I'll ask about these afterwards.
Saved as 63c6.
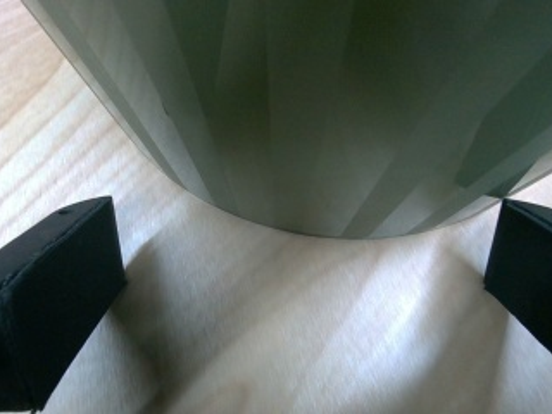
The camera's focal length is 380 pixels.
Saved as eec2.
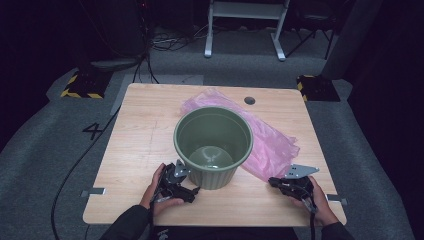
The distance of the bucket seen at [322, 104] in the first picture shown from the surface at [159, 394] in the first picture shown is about 7.3 cm.
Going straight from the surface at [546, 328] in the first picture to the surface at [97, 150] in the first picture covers 11.8 cm.
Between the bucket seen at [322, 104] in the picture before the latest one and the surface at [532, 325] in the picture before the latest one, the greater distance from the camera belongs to the surface at [532, 325] in the picture before the latest one.
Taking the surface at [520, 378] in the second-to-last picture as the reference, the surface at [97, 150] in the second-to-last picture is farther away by 2.4 cm.
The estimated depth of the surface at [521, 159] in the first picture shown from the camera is 6.0 cm.
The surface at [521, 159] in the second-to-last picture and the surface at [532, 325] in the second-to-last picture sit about 3.5 cm from each other.
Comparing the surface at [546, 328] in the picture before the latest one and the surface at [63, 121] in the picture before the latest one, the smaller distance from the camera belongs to the surface at [546, 328] in the picture before the latest one.
